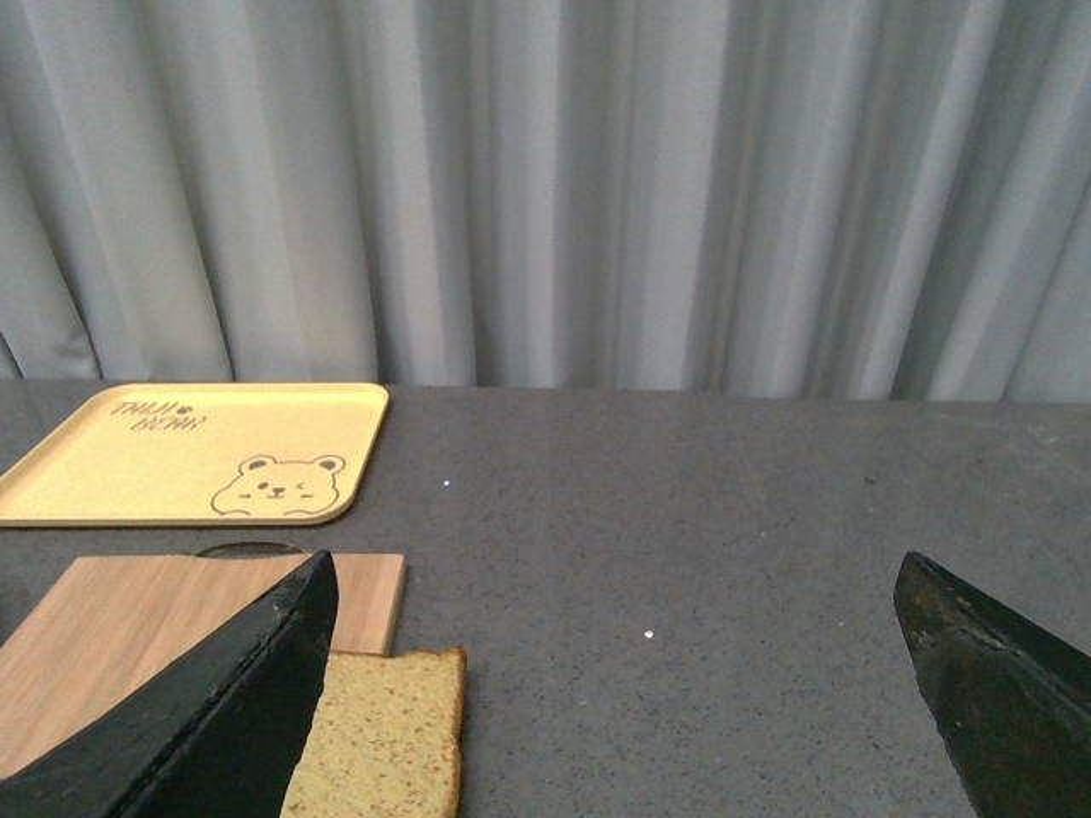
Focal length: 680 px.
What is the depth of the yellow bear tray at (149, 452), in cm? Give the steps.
Physical span ≈ 30.8 cm
Edges: (28, 455), (369, 455)
Apparent span = 369 - 28 = 341 px
Depth = focal length · physical span / apparent span = 680 · 30.8 / 341 = 61.4 cm
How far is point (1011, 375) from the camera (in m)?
0.721
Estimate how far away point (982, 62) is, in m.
0.574
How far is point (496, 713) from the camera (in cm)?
39.0
